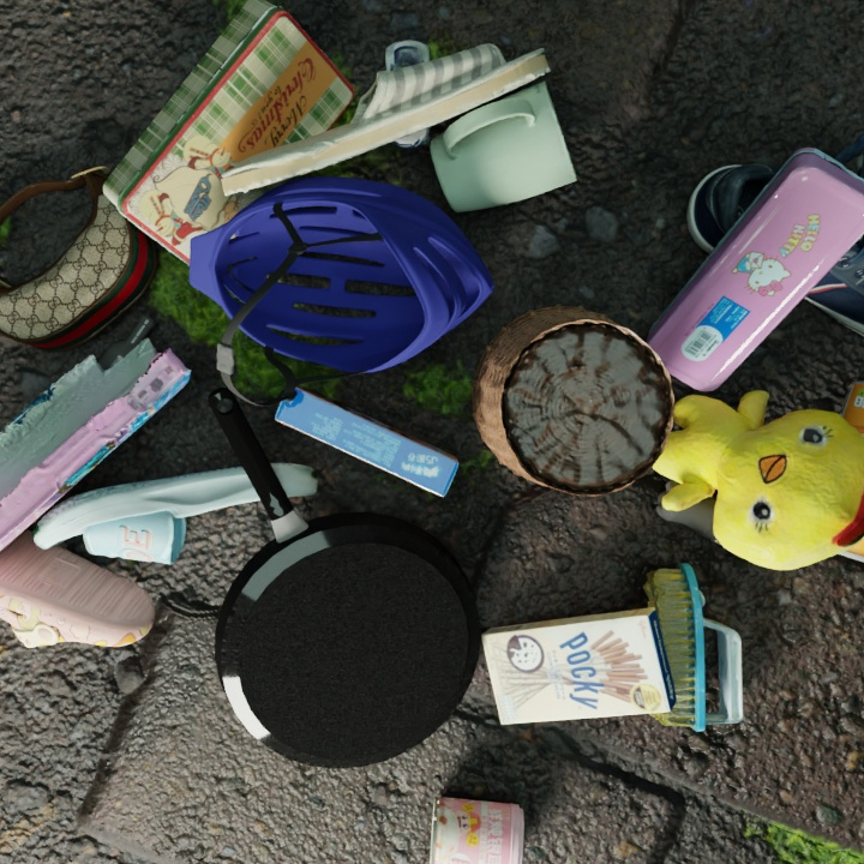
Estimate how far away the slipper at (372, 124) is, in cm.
86.3
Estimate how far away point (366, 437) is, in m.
0.900
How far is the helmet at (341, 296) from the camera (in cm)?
85.0
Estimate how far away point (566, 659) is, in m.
0.903
